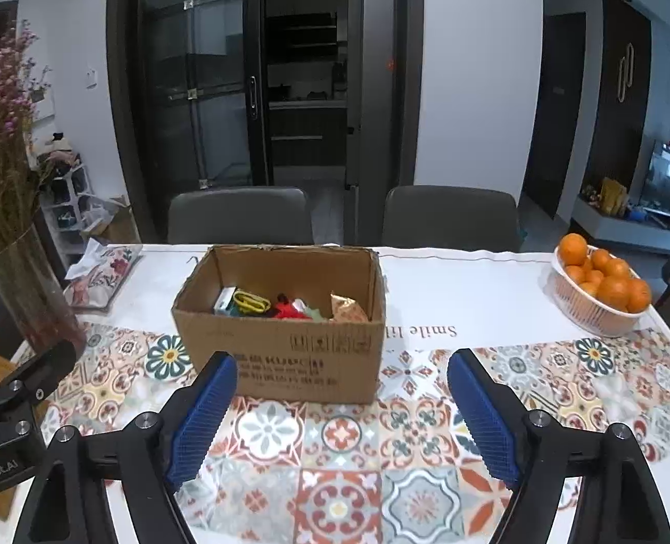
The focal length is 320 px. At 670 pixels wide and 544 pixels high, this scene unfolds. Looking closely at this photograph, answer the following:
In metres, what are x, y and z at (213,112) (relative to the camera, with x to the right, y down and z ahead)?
(-0.614, -0.800, 1.377)

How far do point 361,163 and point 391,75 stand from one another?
1.673ft

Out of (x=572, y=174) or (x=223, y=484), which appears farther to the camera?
(x=572, y=174)

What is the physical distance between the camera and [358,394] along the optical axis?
37.0cm

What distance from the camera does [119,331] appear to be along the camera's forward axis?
0.482 meters

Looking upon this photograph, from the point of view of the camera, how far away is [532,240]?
7.211 ft

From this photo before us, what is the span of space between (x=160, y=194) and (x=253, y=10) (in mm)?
1152

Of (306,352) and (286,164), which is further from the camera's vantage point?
(286,164)

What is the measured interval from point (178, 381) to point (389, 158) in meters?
1.516

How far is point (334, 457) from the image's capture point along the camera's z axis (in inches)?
12.98

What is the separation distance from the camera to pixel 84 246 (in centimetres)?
148.1

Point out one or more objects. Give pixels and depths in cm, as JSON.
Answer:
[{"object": "white patterned tablecloth", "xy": [440, 284], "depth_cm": 59.6}]

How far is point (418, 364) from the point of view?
0.442 metres

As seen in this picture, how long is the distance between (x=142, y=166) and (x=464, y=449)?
1.951m

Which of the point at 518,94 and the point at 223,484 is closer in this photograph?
the point at 223,484

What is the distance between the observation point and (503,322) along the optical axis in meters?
0.504

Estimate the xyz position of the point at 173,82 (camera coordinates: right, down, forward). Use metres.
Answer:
(-0.834, -0.970, 1.267)

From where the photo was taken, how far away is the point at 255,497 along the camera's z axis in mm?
283
